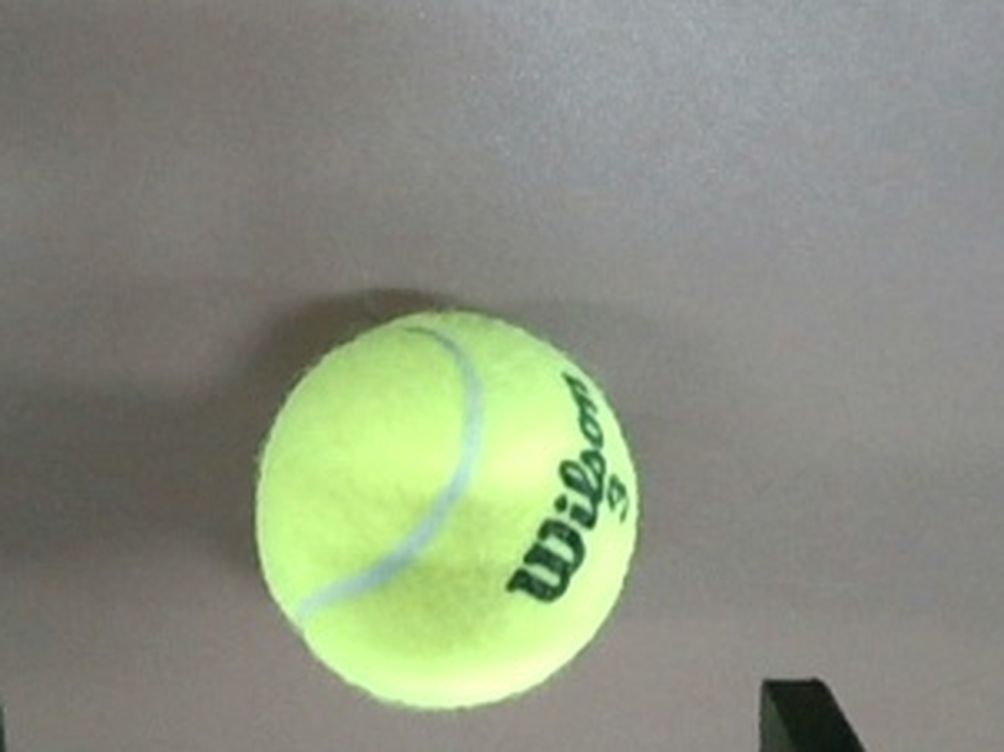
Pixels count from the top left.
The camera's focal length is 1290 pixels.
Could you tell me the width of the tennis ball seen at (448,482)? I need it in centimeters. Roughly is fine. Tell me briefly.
The estimated width of the tennis ball seen at (448,482) is 7 centimetres.

